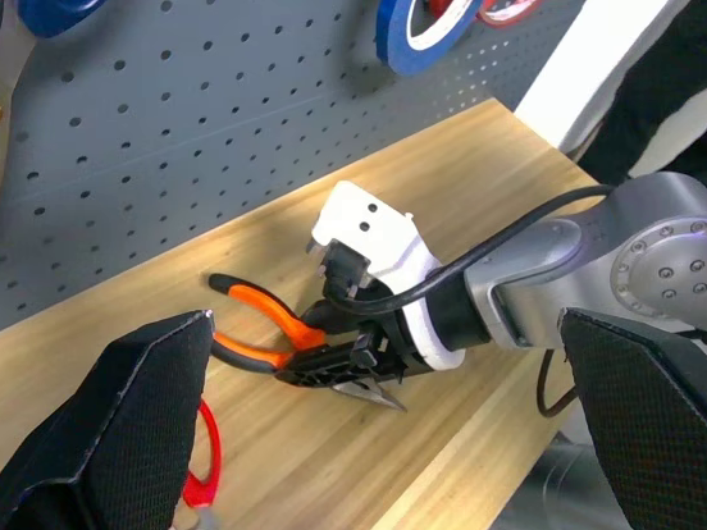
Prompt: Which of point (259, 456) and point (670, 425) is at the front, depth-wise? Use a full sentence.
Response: Comparing point (259, 456) and point (670, 425), the smaller distance from the camera belongs to point (670, 425).

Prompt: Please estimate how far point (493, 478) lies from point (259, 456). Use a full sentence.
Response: The actual distance between point (493, 478) and point (259, 456) is close to 6.4 in.

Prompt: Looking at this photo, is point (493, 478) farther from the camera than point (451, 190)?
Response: No.

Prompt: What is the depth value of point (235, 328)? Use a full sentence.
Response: The picture puts point (235, 328) at a depth of 13.7 in.

